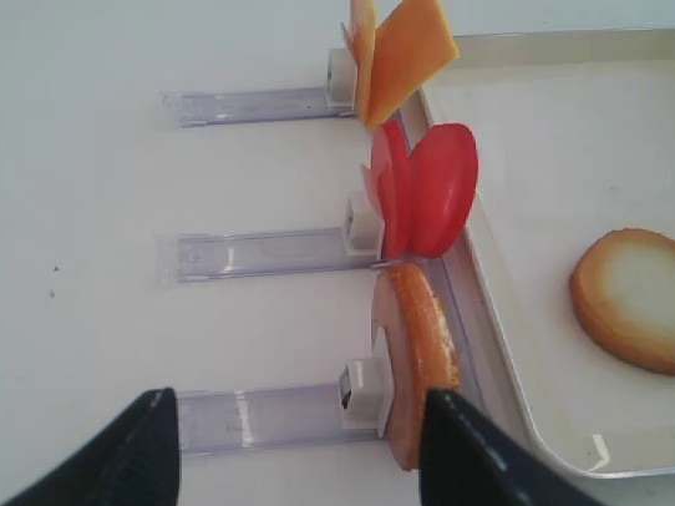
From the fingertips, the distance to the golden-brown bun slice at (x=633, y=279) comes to 321 millimeters.
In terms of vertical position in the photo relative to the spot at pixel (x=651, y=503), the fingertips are further up.
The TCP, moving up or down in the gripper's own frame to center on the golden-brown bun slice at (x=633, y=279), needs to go 69 millimeters down.
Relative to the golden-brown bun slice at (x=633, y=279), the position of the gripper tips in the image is lower.
